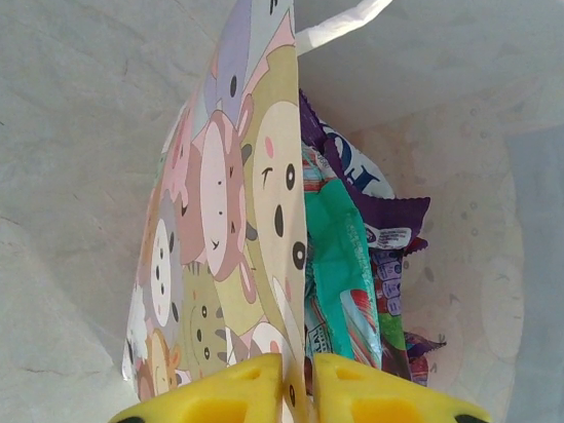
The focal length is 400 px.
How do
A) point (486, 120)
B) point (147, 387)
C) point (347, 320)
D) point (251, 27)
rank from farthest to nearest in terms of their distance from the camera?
point (147, 387) > point (486, 120) > point (347, 320) > point (251, 27)

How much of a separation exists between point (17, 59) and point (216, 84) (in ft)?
0.78

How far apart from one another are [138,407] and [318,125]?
15.1cm

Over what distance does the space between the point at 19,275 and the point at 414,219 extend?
263mm

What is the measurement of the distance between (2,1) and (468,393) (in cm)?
38.7

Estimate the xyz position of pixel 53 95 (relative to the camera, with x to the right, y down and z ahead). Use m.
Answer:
(-0.165, -0.084, 0.298)

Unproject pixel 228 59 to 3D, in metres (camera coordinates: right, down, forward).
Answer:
(-0.016, -0.045, 0.121)

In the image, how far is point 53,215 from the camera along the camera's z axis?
292mm

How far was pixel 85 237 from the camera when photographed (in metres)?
0.30

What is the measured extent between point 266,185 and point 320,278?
0.05 meters

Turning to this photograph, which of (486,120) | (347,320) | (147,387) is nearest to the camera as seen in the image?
(347,320)

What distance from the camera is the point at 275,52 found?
0.300ft

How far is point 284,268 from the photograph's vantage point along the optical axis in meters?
0.09

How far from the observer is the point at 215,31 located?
361mm

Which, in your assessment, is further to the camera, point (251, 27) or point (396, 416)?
point (251, 27)

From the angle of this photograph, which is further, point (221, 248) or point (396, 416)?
point (221, 248)

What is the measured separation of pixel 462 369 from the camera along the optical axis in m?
0.21

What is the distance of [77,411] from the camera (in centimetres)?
28.9

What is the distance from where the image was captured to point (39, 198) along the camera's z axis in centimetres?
28.9

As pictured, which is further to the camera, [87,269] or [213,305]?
[87,269]

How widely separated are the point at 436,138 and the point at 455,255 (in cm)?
6.8

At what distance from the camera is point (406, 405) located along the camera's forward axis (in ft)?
0.22

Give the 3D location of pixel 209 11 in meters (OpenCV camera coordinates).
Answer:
(-0.064, -0.176, 0.360)
